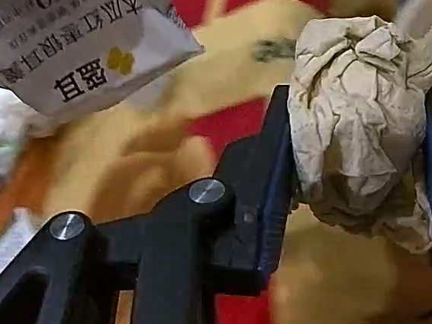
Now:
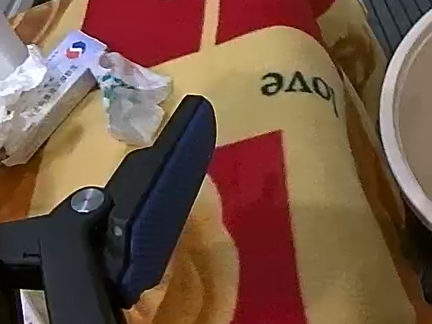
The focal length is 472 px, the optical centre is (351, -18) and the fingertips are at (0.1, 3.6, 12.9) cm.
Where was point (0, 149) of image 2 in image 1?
[29, 122]
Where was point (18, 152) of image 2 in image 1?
[46, 125]
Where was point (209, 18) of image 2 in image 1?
out of view
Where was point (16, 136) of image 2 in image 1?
[43, 110]
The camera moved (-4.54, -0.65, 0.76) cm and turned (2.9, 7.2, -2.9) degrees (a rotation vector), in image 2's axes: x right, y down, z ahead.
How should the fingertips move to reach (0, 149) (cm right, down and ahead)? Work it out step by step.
In image 1: (29, 122)
Lens distortion: large, but it mostly cancels out here
Without the rotation = (29, 122) rotated by (-2.9, -7.2, 2.9) degrees = (-82, 145)
Parallax in x = -82 − 0 = -82 px
Pixels from centre = -82 − 351 = -433 px
Depth = (focal length × move right − pixels from centre × move ahead) / parallax = (472 × (-4.54) − (-433) × 0.76) / (-82) = (-2142.88 − (-329.08)) / (-82) = -1813.8 / (-82) = 22.1 cm
Right of the camera ≈ -22.0 cm
Down from the camera ≈ 10.5 cm
From the fingertips = (right, down, depth) − fingertips = (-22.0, 10.5, 22.1) − (0.1, 3.6, 12.9) = (-22.1, 6.9, 9.2) cm
If I closed now, would that point be between the fingertips? no
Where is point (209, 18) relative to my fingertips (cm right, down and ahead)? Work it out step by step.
In image 1: out of view, so can't triangulate
Depth ≈ 33.3 cm
Right of the camera ≈ -10.3 cm
Down from the camera ≈ 2.7 cm
From the fingertips = (right, down, depth) − fingertips = (-10.3, 2.7, 33.3) − (0.1, 3.6, 12.9) = (-10.4, -0.9, 20.4) cm
If I closed now, would that point be between the fingertips? no
